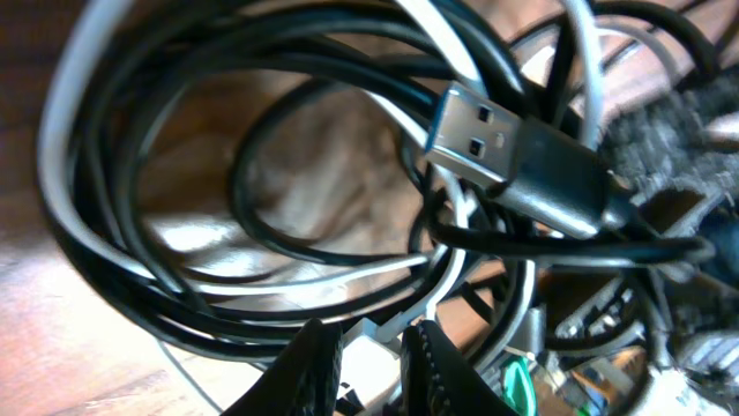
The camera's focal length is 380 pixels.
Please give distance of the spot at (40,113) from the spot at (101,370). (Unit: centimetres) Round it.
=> About 7 centimetres, straight-line.
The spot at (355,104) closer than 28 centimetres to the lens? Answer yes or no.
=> yes
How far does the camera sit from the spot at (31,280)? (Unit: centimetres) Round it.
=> It's about 9 centimetres away.
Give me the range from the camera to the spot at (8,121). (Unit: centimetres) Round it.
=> It's roughly 7 centimetres from the lens.
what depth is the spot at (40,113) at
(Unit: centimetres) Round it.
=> Its depth is about 7 centimetres.
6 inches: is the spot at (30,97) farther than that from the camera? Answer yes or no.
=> no
